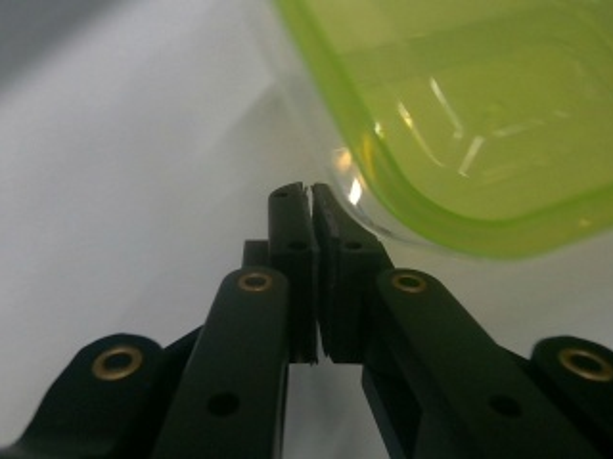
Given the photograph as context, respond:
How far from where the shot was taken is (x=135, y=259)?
0.118 m

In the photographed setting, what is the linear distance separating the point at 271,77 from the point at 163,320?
0.092 m

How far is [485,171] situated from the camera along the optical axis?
0.450 feet

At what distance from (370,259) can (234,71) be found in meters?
0.098

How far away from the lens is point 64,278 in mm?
113

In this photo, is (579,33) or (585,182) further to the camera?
(579,33)

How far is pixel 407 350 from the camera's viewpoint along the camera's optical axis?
64 millimetres

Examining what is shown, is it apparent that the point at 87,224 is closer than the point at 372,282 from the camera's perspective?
No

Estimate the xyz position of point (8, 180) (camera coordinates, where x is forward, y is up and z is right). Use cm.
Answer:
(12.3, 1.5, -9.2)

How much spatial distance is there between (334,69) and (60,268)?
4.38 inches

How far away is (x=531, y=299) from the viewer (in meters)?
0.127

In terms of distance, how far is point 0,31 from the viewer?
144mm

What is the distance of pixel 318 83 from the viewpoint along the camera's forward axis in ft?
0.476

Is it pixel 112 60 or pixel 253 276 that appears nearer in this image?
pixel 253 276

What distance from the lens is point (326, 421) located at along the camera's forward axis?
0.107m

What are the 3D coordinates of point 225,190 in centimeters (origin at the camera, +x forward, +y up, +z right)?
(13.0, 1.2, -2.6)

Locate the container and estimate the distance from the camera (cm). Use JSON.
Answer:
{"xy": [508, 106], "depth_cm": 15.3}

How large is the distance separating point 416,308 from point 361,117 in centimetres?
8.5
